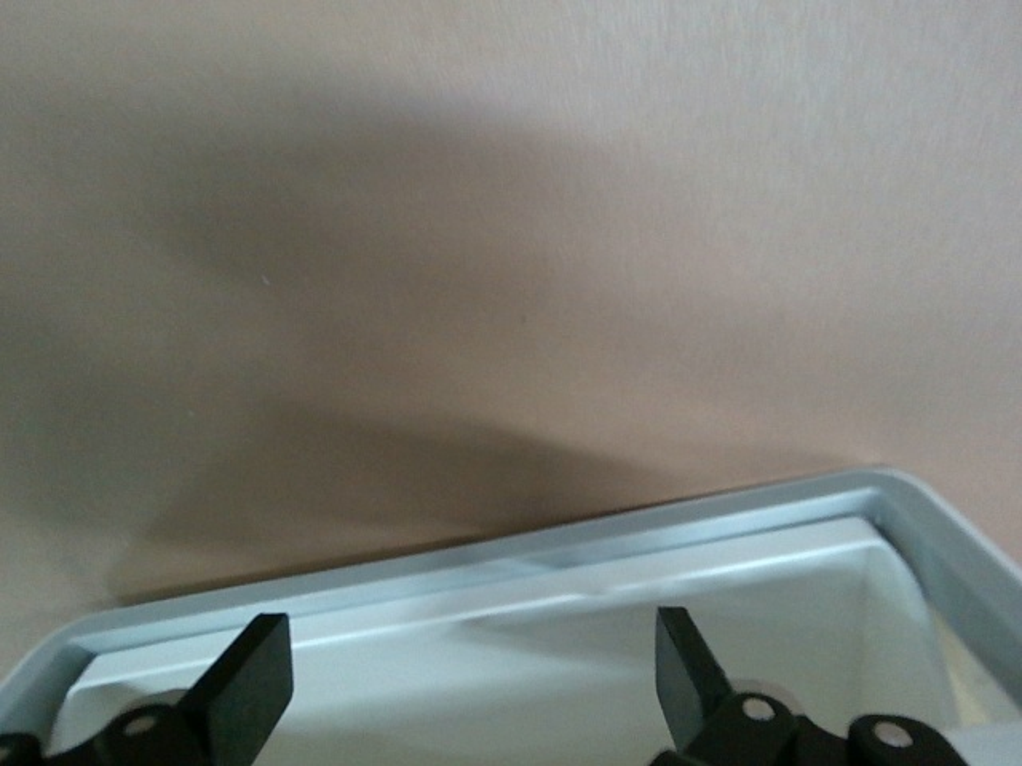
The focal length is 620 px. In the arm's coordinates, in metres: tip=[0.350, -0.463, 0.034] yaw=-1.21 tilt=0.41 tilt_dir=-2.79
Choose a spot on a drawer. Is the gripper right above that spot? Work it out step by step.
Drawer: at (481, 562)
Where the gripper would land: (481, 548)
Offset right in the picture ≈ -0.001 m
Offset up in the picture ≈ -0.003 m
Picture right, in the arm's axes = (cos(yaw), sin(yaw)) = (cos(-1.21), sin(-1.21)) = (0.353, -0.936)
Picture up, in the arm's axes = (-sin(yaw), cos(yaw)) = (0.936, 0.353)
Move = offset right × picture right + offset up × picture up = -0.001 × (0.353, -0.936) + (-0.003) × (0.936, 0.353) = (-0.003, 0.000) m
New position = tip + move = (0.350, -0.463) + (-0.003, 0.000) = (0.347, -0.463) m
Distance to move = √((-0.003)² + 0.000²) = 0.003 m
Lined up (within 0.02 m)? 0.003 < 0.02, so yes
